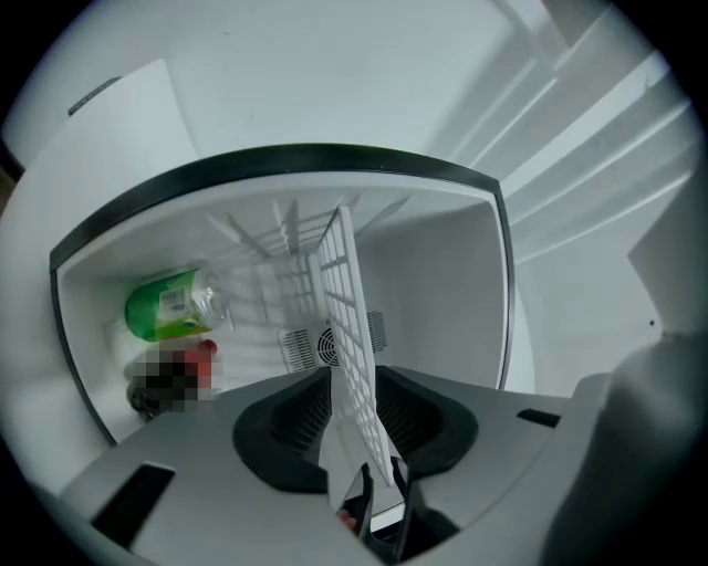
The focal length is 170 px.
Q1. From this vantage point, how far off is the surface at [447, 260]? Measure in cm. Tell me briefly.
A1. It's 20.2 cm away.

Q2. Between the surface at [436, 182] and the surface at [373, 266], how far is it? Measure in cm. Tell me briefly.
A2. That's roughly 22.6 cm.

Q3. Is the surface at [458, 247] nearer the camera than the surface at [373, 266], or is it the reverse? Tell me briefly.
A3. Pretty sure it's the surface at [458, 247].

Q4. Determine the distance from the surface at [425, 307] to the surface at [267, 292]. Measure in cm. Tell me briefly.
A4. About 27.4 cm, straight-line.

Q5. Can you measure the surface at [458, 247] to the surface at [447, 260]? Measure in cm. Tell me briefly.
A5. Looks like 2.5 cm.

